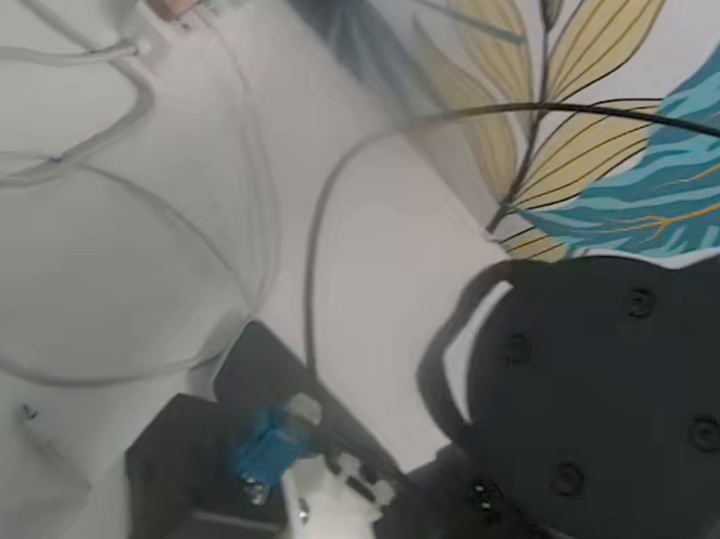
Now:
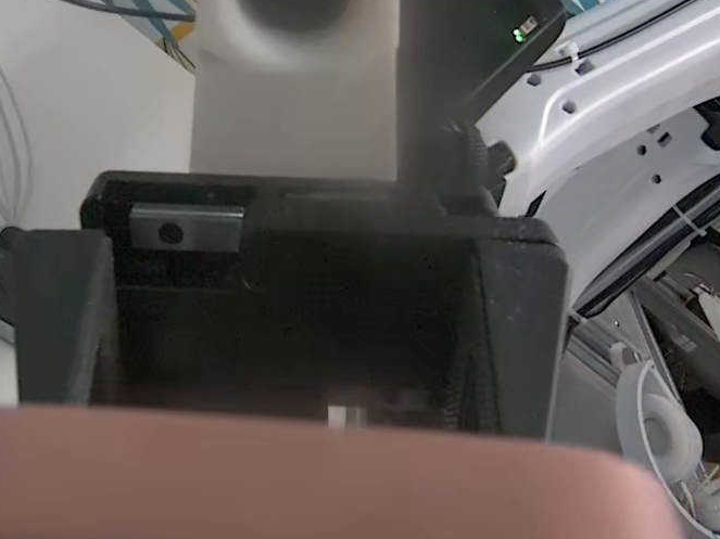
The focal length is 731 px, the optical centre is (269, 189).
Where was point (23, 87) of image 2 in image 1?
[280, 169]
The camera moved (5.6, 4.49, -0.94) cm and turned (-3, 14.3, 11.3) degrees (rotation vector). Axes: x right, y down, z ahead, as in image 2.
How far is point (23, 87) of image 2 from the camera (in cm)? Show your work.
In image 1: (280, 169)
Lens distortion: small
Without the rotation = (280, 169) rotated by (3, -14.3, -11.3) degrees = (87, 146)
Shift in x = 87 - 23 = 64 px
Pixels from centre = 87 - 269 = -182 px
Depth = (focal length * move right - pixels from centre * move ahead) / shift = (731 * 5.6 - (-182) * (-0.94)) / 64 = (4093.6 - 171.08) / 64 = 3922.52 / 64 = 61.3 cm
